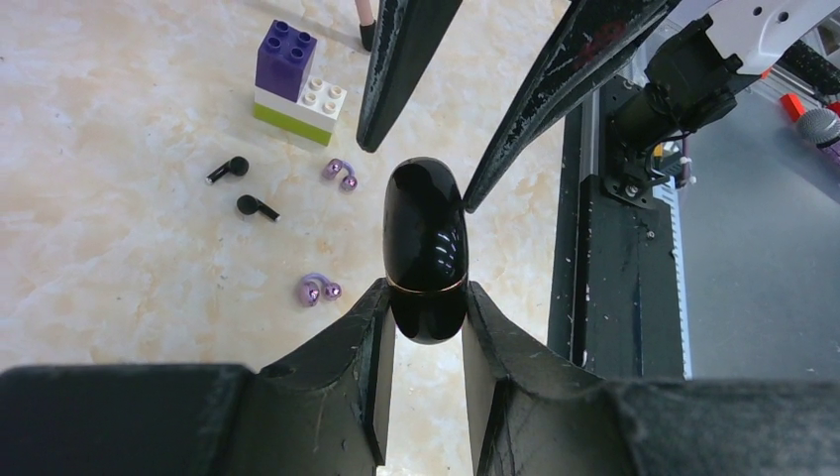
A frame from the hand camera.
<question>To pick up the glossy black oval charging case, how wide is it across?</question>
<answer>roughly 0.9 inches</answer>
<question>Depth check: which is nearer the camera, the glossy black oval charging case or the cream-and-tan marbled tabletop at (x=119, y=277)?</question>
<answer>the glossy black oval charging case</answer>
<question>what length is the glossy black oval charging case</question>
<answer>roughly 2.1 inches</answer>
